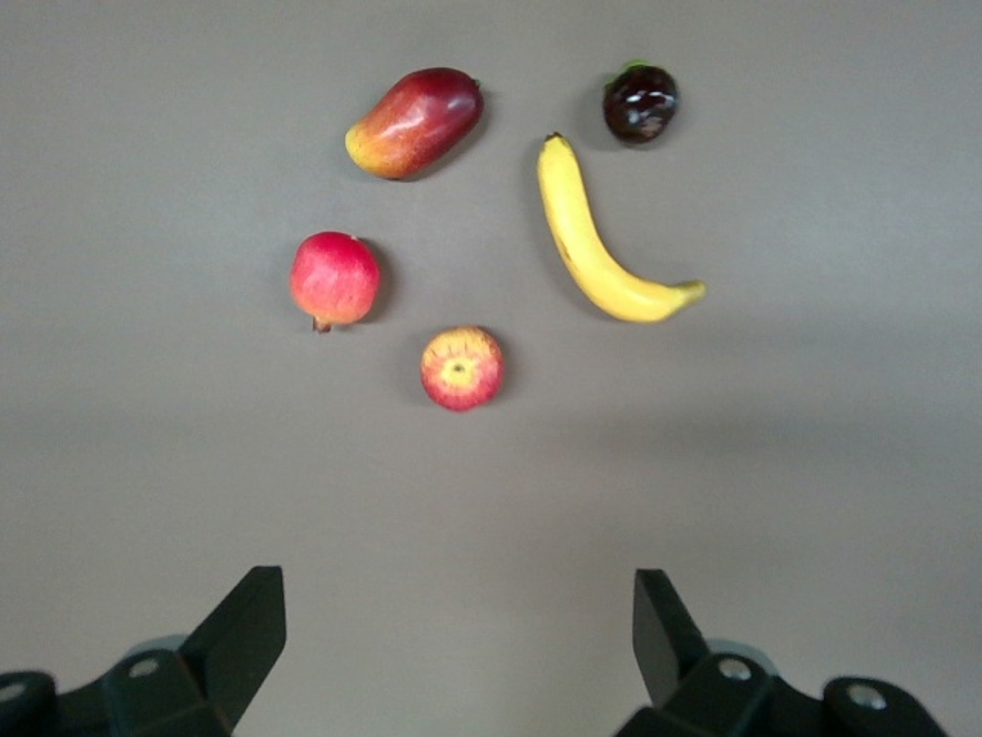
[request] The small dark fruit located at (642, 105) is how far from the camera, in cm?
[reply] 47.0
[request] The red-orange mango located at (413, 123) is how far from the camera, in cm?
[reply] 48.1
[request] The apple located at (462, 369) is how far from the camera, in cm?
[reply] 50.3
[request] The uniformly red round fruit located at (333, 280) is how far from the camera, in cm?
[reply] 48.8
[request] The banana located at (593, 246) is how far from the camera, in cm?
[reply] 50.3
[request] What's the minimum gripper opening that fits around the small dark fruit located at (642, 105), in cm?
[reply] 5.8
